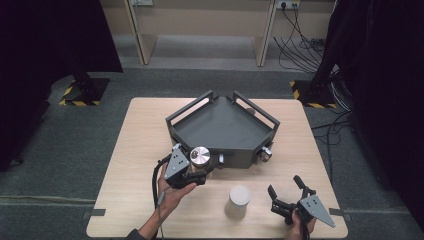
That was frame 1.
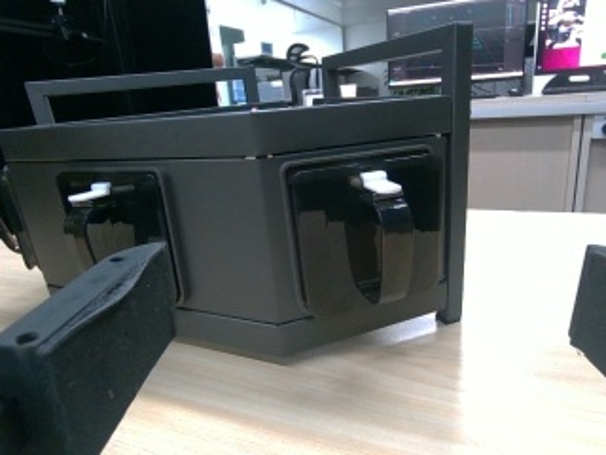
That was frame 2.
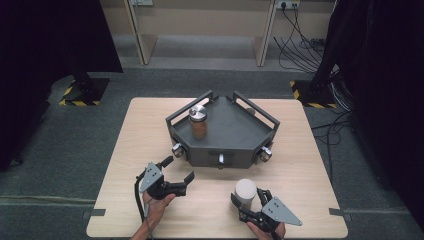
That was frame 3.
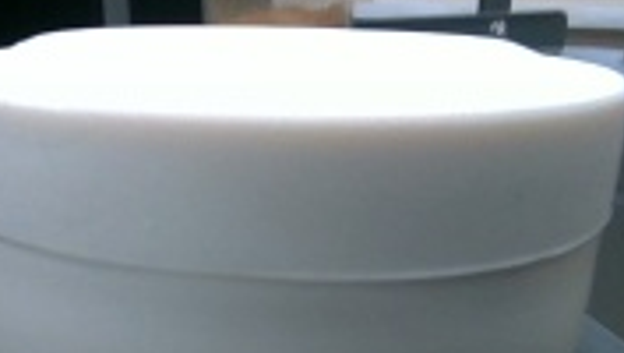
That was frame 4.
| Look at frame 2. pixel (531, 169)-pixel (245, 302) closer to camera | pixel (245, 302) |
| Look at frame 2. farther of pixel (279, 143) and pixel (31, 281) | pixel (31, 281) |
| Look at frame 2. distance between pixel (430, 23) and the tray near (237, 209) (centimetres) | 227.1 |
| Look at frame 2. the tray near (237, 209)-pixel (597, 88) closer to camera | tray near (237, 209) |
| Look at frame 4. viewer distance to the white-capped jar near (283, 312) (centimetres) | 5.4 |
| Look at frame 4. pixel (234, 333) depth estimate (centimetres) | 5.4 |
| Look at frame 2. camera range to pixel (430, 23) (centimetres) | 204.6 |
